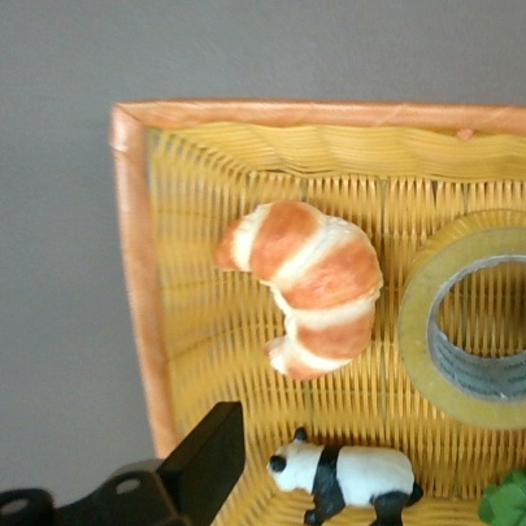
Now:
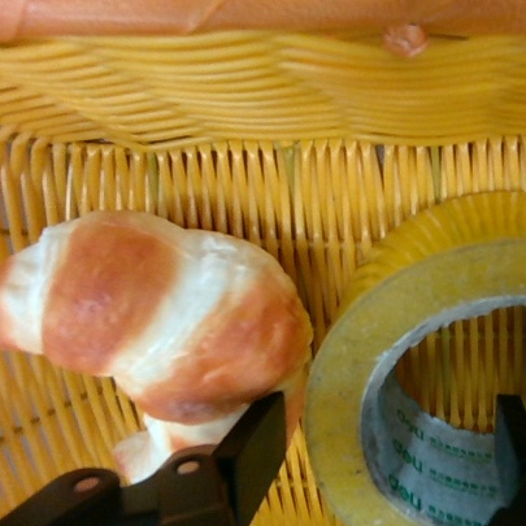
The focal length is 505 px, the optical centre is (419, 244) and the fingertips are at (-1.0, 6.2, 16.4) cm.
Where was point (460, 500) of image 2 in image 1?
[474, 381]
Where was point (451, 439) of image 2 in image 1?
[466, 358]
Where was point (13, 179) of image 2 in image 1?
[230, 189]
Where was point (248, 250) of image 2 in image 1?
[353, 226]
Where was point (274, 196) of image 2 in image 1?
[373, 207]
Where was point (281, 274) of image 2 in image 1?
[368, 242]
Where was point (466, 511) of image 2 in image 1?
[478, 385]
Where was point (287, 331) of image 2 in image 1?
[367, 268]
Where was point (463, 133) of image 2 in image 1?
[482, 177]
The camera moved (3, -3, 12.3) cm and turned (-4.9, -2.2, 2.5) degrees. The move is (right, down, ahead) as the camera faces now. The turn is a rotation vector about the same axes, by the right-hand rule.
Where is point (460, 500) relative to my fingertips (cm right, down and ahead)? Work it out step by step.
In image 1: (474, 381)
Lens distortion: small
Without the rotation = (474, 381) rotated by (4.9, 2.2, -2.5) degrees = (497, 333)
Parallax in y = 333 - 500 = -167 px
Pixels from centre = 333 - 244 = 89 px
Depth = (focal length × move down - pixels from centre × move ahead) / parallax = (505 × (-3) - 89 × 12.3) / (-167) = (-1515 - 1094.7) / (-167) = -2609.7 / (-167) = 15.6 cm
Right of the camera = (x - centre x) × depth / focal length = (460 - 419) × 15.6 / 505 = 1.3 cm
Down from the camera = (y - centre y) × depth / focal length = (500 - 244) × 15.6 / 505 = 7.9 cm
Offset = (right, down, depth) - fingertips = (1.3, 7.9, 15.6) - (-1.0, 6.2, 16.4) = (2.3, 1.7, -0.8) cm
If I closed now, would that point be between the fingertips? maybe
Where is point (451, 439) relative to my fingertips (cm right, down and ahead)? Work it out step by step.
In image 1: (466, 358)
Lens distortion: small
Without the rotation = (466, 358) rotated by (4.9, 2.2, -2.5) degrees = (489, 311)
Parallax in y = 311 - 439 = -128 px
Pixels from centre = 311 - 244 = 67 px
Depth = (focal length × move down - pixels from centre × move ahead) / parallax = (505 × (-3) - 67 × 12.3) / (-128) = (-1515 - 824.1) / (-128) = -2339.1 / (-128) = 18.3 cm
Right of the camera = (x - centre x) × depth / focal length = (451 - 419) × 18.3 / 505 = 1.2 cm
Down from the camera = (y - centre y) × depth / focal length = (439 - 244) × 18.3 / 505 = 7.1 cm
Offset = (right, down, depth) - fingertips = (1.2, 7.1, 18.3) - (-1.0, 6.2, 16.4) = (2.2, 0.9, 1.9) cm
If I closed now, would that point be between the fingertips? no
